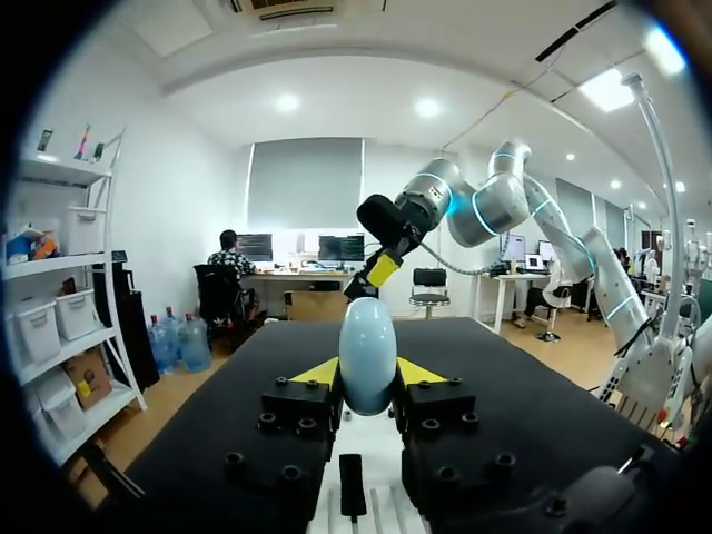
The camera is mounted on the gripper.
**From the camera, how far is the case seen at 367,353?**
The case seen at 367,353 sits 3.4 in from the camera.

**From the camera, how far is the spot at 193,405?**
The spot at 193,405 sits 9.7 in from the camera.

**From the camera, how far is the spot at 418,421?**
The spot at 418,421 sits 2.6 in from the camera.

**From the camera, how far is the spot at 510,100?**
The spot at 510,100 sits 59.3 in from the camera.

